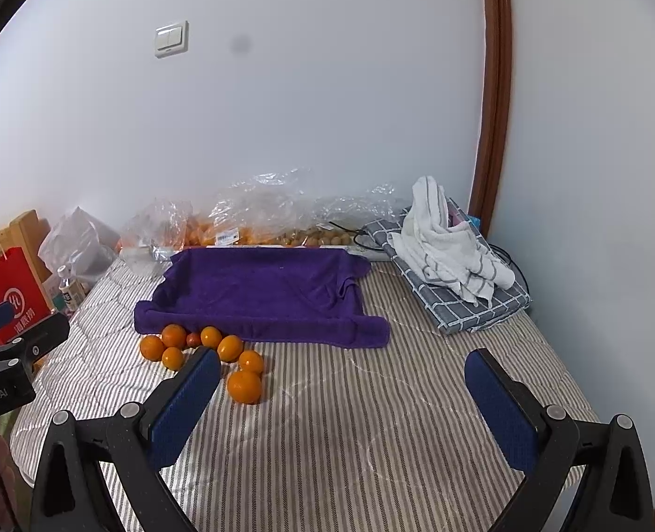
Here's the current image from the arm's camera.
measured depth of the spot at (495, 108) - 55 centimetres
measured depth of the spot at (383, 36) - 50 centimetres
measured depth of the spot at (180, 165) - 63 centimetres
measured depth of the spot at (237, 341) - 37 centimetres
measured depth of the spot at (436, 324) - 42 centimetres
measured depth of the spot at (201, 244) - 62 centimetres
